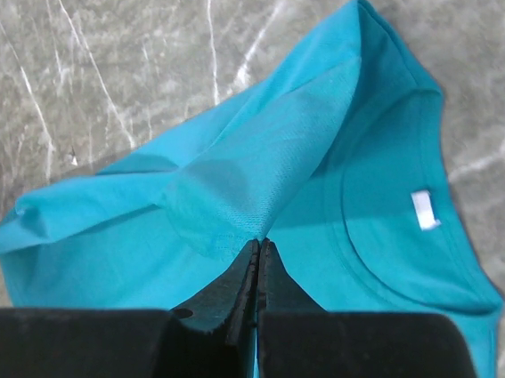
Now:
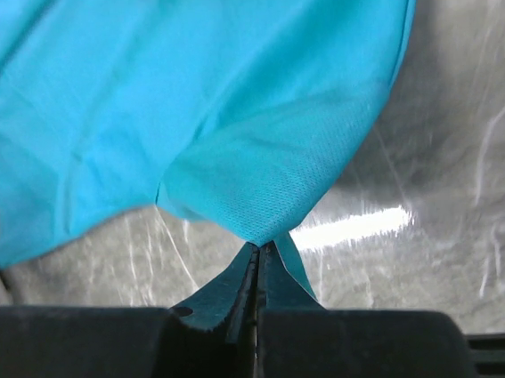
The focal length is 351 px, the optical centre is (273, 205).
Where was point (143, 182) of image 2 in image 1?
hidden
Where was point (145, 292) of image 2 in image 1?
out of view
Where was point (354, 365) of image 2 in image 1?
on the gripper
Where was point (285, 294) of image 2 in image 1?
on the gripper
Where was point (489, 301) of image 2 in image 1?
out of view
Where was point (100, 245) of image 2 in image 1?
out of view
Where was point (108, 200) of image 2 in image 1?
hidden
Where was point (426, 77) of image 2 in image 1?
out of view
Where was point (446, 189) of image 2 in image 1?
out of view
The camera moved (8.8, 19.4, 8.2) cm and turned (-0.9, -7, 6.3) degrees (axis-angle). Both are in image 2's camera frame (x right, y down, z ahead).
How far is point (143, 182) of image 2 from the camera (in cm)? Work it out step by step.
Match in image 1: hidden, so can't triangulate
Depth by eye ≈ 30.6 cm
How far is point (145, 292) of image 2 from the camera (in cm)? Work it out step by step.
Match in image 1: out of view, so can't triangulate
Depth by eye ≈ 35.8 cm
